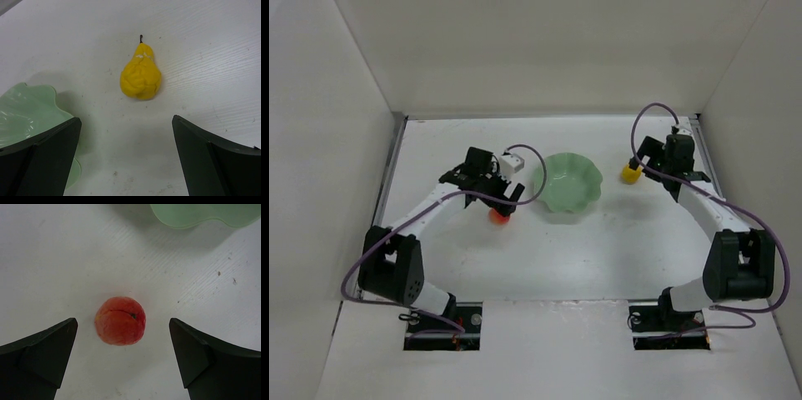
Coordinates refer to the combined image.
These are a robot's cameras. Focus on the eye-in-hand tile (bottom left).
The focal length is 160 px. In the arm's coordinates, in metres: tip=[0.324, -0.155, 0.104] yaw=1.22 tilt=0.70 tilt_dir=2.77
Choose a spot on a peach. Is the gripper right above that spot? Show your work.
Peach: pixel (120, 327)
Spot straight below the gripper: (122, 312)
Gap right in the image ≈ -0.002 m
Gap up in the image ≈ -0.017 m
Image right, in the arm's axes = (cos(yaw), sin(yaw)) = (cos(1.22), sin(1.22)) = (0.344, 0.939)
Image up, in the arm's axes = (-sin(yaw), cos(yaw)) = (-0.939, 0.344)
Move = gap right · image right + gap up · image up = -0.002 · (0.344, 0.939) + (-0.017) · (-0.939, 0.344) = (0.015, -0.008) m
New position = tip + move = (0.324, -0.155) + (0.015, -0.008) = (0.339, -0.163) m
Length of the move = √(0.015² + (-0.008)²) = 0.017 m
Lined up (within 0.02 m)? 0.017 < 0.02, so yes
